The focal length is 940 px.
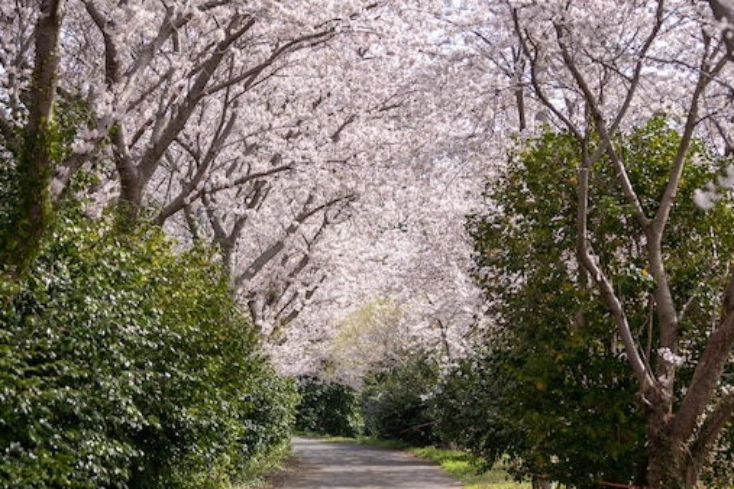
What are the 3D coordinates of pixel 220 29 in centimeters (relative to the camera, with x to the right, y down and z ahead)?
(-184, -271, 1185)

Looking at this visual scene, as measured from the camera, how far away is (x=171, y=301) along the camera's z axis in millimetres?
10287

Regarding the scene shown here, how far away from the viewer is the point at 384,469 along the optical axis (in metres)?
27.0

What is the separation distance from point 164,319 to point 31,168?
2731mm

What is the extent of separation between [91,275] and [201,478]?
448 centimetres

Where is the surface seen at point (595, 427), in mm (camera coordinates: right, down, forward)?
(2342, 1875, 9520)

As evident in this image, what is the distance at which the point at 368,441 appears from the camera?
43369 mm

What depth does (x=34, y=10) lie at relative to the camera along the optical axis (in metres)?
13.2

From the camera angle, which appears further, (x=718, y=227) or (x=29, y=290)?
(x=718, y=227)

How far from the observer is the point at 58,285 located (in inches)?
305

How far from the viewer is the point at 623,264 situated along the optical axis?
10.3m

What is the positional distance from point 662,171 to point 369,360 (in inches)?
1276

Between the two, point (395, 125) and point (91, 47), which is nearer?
point (91, 47)

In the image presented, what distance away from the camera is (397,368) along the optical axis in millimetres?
37212

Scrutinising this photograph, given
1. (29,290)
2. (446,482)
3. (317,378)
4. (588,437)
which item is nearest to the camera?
(29,290)

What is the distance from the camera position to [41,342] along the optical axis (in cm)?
692

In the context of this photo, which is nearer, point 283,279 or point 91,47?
point 91,47

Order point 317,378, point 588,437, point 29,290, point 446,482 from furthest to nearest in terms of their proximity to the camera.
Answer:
1. point 317,378
2. point 446,482
3. point 588,437
4. point 29,290

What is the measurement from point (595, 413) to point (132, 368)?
4.77 meters

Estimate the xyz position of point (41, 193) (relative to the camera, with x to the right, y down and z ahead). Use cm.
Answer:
(-253, -40, 732)

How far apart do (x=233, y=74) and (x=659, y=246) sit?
28.9 ft

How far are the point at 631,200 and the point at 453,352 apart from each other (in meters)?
15.4

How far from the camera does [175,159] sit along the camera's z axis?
20986mm
